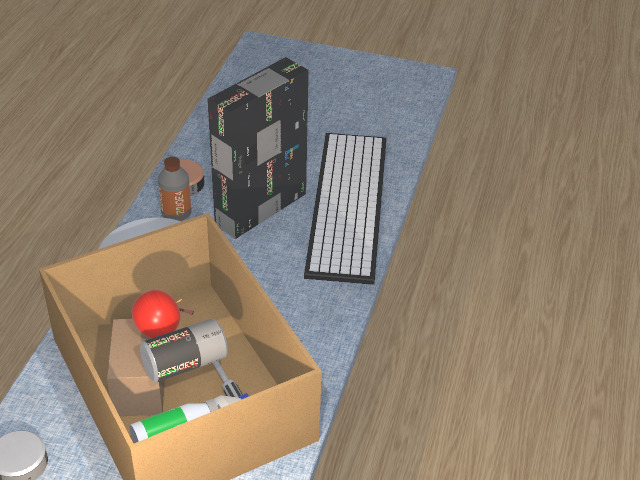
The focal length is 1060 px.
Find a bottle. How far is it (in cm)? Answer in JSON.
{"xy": [174, 190], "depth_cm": 199.9}
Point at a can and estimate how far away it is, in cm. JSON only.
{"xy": [183, 350], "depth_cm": 160.6}
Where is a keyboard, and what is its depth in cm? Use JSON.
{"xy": [347, 210], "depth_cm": 206.7}
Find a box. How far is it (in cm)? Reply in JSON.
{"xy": [259, 146], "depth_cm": 192.7}
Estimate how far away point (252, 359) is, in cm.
179.4
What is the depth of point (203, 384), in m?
1.752
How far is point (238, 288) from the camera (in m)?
1.777
